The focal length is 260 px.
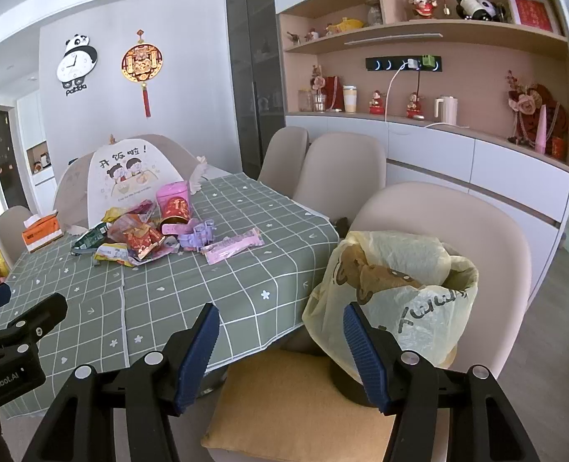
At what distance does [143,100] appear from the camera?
1.79 m

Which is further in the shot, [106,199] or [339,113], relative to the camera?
[339,113]

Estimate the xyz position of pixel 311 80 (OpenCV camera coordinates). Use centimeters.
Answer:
(19.5, -109.3, 162.5)

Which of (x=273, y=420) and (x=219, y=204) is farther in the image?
(x=219, y=204)

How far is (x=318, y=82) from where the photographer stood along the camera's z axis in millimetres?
1573

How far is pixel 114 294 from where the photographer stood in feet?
1.21

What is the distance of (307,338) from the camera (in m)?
0.54

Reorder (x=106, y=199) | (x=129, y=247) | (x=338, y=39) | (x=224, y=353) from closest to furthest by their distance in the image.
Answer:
(x=224, y=353) → (x=129, y=247) → (x=106, y=199) → (x=338, y=39)

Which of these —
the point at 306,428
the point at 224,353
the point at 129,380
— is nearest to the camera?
the point at 129,380

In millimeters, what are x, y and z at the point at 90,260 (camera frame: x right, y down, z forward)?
(-457, 64, 477)

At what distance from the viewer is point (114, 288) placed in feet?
1.27

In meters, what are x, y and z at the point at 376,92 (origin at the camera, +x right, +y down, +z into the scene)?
(0.525, -0.802, 1.257)

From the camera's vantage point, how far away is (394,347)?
0.08 meters

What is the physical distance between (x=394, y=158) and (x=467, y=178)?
1.196 feet

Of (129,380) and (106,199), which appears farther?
(106,199)

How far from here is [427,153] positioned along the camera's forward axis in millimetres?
918

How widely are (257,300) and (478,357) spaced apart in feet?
1.27

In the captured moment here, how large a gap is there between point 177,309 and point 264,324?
0.432 feet

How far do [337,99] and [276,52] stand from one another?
55.5 cm

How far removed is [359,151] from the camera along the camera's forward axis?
1.04 metres

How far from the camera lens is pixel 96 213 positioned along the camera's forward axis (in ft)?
2.09

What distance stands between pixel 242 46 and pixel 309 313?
2.23m

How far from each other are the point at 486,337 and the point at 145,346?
52.2 cm
